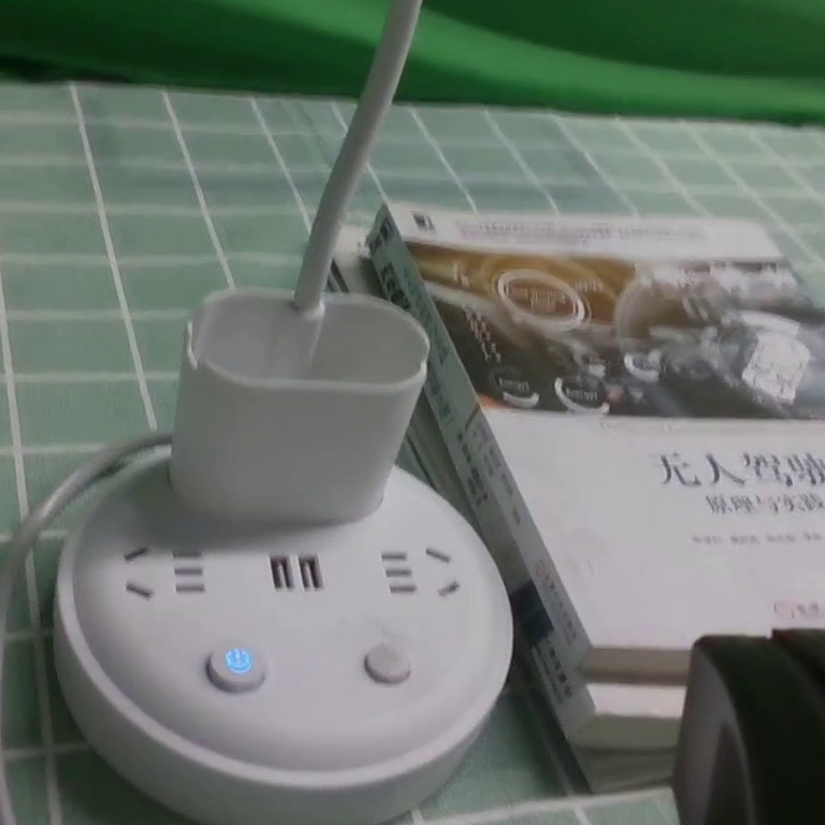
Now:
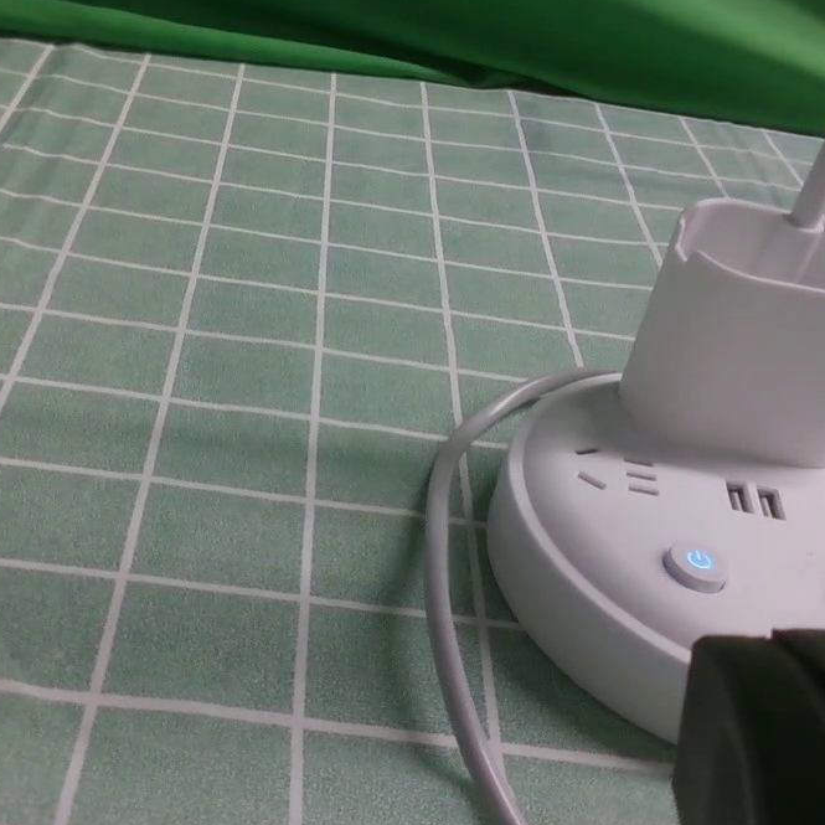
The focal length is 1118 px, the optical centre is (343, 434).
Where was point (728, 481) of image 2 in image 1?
[272, 556]
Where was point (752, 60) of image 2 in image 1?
[308, 36]
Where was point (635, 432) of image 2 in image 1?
[186, 518]
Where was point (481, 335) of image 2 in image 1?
[48, 401]
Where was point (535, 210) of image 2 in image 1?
[103, 234]
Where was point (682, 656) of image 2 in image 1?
[225, 768]
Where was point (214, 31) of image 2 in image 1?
out of view
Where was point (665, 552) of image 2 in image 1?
[207, 658]
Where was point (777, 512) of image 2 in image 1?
[316, 581]
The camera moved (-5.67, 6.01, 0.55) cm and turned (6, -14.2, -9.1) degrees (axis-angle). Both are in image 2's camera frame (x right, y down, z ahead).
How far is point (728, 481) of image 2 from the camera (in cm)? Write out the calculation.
Match in image 1: (272, 556)
Lens distortion: small
Corrected for the turn = (272, 556) rotated by (-6, 14.2, 9.1) degrees = (523, 688)
Parallax in y = 688 - 481 = 207 px
Pixels from centre = 688 - 434 = 254 px
Depth = (focal length * move down - pixels from centre * move ahead) / parallax = (1118 * 6.01 - 254 * 0.55) / 207 = (6719.18 - 139.7) / 207 = 6579.48 / 207 = 31.8 cm
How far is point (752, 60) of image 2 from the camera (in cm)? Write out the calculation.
Match in image 1: (308, 36)
Lens distortion: small
Corrected for the turn = (308, 36) rotated by (-6, 14.2, 9.1) degrees = (640, 176)
Parallax in y = 176 - 60 = 116 px
Pixels from centre = 176 - 434 = -258 px
Depth = (focal length * move down - pixels from centre * move ahead) / parallax = (1118 * 6.01 - (-258) * 0.55) / 116 = (6719.18 - (-141.9)) / 116 = 6861.08 / 116 = 59.1 cm
